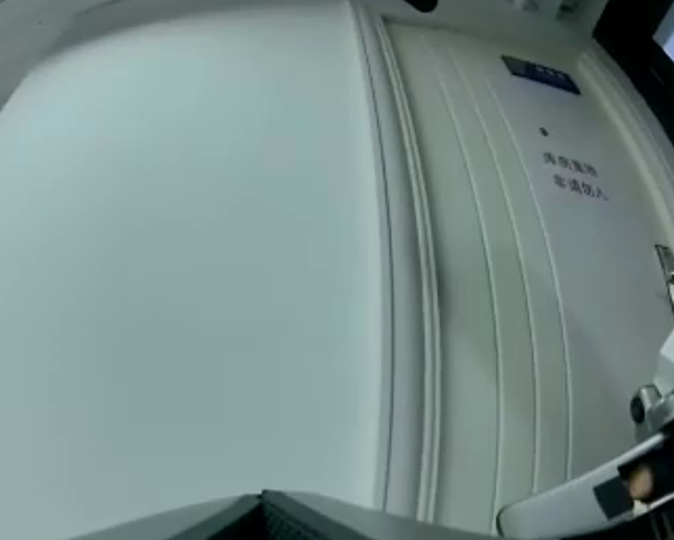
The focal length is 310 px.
Point column 80, row 338 is it farther from camera than point column 229, row 488?
Yep
Answer this for the image: point column 61, row 109 closer to the camera than point column 448, row 457?
Nope
I'd like the distance from the camera to point column 271, row 434.
Somewhere near 45.2cm.
In this picture, how far from the camera is point column 5, row 425?
Somewhere near 37.6cm.
How far back from the lens is point column 430, row 241?
That's 64.3cm.
